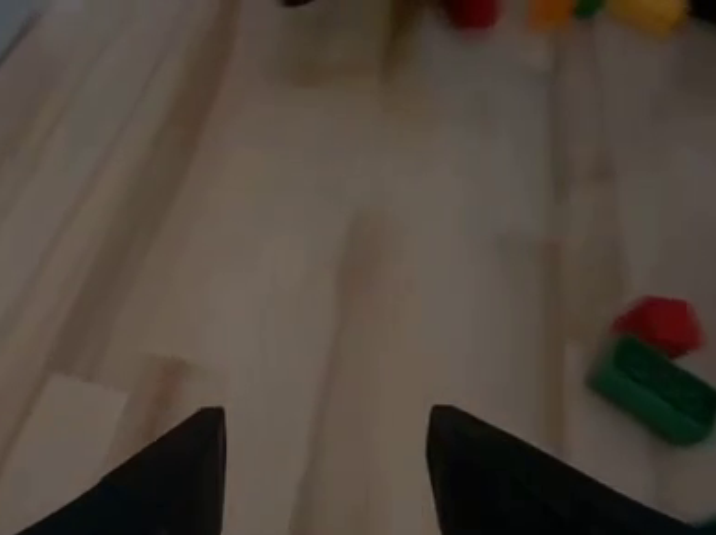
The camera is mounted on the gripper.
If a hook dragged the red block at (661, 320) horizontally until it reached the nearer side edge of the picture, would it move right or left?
Right.
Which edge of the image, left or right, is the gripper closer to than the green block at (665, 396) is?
Left.
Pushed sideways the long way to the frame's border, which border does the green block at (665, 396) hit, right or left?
Left.
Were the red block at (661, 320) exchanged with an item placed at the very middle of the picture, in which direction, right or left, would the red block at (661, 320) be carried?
Left.
